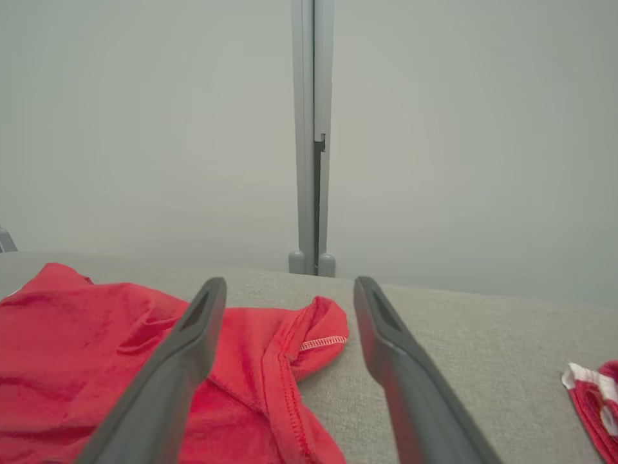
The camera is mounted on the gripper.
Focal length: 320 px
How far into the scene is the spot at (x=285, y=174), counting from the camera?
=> It's roughly 69.5 cm from the lens.
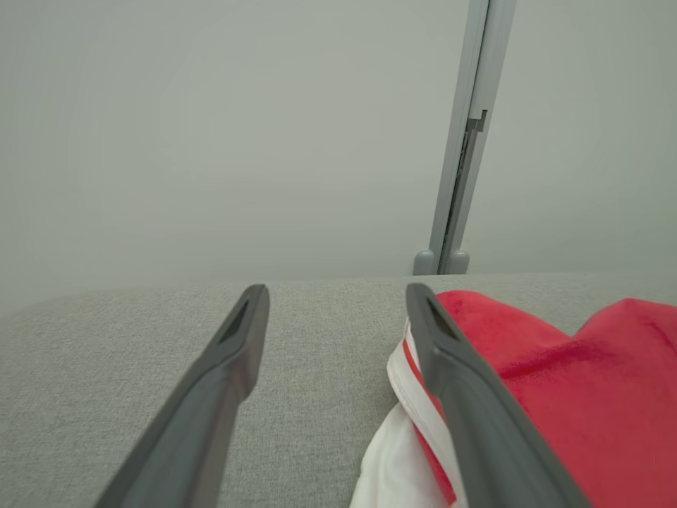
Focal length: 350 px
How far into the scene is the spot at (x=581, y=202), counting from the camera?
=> It's roughly 67.6 cm from the lens.
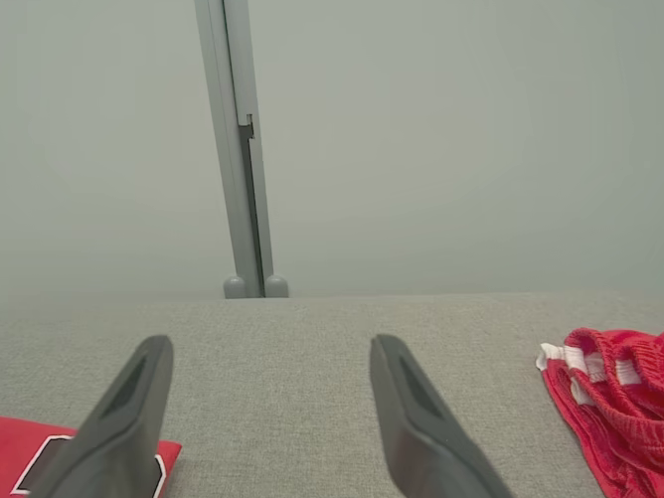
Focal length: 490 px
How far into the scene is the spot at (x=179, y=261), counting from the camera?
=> It's roughly 83.0 cm from the lens.
